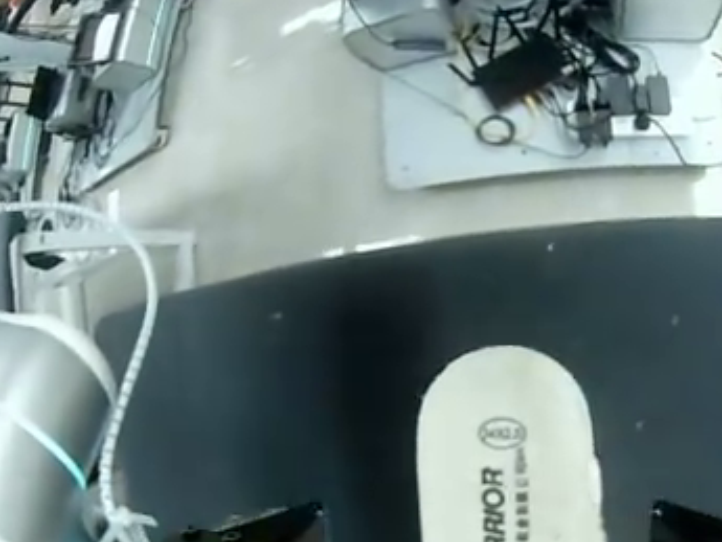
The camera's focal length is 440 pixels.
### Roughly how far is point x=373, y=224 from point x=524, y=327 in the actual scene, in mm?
874

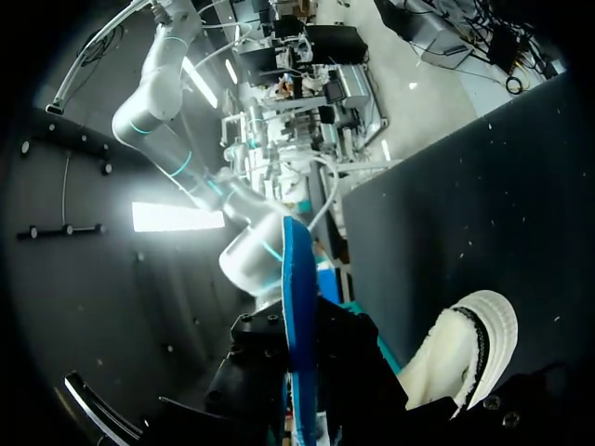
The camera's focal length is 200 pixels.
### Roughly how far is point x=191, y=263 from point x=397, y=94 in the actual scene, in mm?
3922

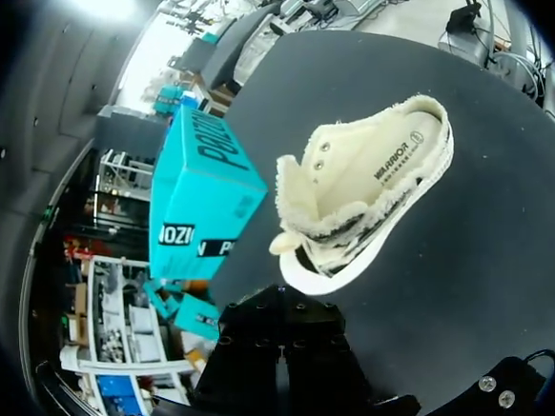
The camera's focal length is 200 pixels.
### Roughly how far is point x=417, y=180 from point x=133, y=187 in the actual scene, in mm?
3907

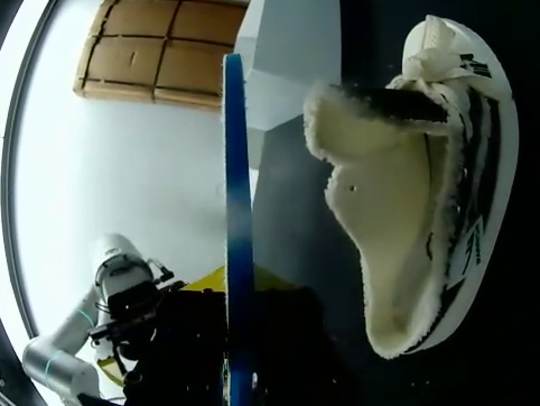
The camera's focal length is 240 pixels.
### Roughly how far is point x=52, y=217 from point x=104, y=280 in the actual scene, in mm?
1557

